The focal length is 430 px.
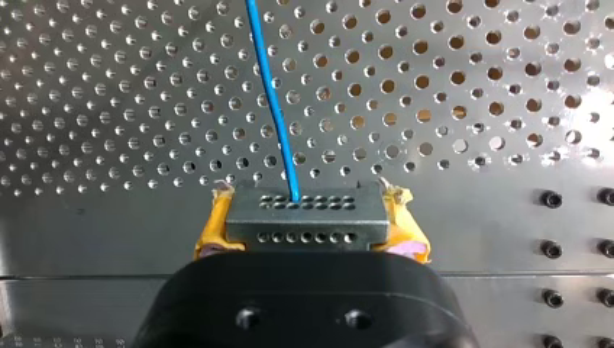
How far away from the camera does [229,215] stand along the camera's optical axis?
114mm

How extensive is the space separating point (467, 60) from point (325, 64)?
0.084 m

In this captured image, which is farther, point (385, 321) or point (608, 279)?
point (608, 279)

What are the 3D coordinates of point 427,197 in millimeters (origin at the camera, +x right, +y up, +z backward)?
(75, -11, -268)

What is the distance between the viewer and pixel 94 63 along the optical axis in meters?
0.310

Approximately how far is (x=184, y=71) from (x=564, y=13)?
22.9 cm

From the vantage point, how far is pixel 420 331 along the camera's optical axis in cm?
7.0

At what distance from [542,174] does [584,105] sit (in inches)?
1.71

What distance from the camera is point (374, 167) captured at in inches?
10.80

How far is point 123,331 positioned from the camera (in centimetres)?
33.9

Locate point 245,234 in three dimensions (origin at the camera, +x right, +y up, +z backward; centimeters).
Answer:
(-1.6, -1.4, -11.4)

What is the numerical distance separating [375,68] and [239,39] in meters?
0.089

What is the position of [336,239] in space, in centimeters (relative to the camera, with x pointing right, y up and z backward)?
(0.8, -1.6, -11.3)

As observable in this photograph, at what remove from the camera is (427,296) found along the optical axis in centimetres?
7.8

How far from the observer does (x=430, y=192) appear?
0.267 metres

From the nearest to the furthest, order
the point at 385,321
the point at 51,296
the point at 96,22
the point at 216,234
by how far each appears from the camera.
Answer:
the point at 385,321, the point at 216,234, the point at 96,22, the point at 51,296

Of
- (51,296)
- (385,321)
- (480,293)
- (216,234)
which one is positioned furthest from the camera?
(51,296)

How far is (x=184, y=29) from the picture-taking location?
0.288 m

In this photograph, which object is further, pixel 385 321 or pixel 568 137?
pixel 568 137

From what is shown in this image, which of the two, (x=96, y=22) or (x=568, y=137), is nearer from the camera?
(x=568, y=137)

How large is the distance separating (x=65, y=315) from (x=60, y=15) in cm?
23.0

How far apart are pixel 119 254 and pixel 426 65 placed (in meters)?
0.256

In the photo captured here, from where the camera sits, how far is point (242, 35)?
0.278m
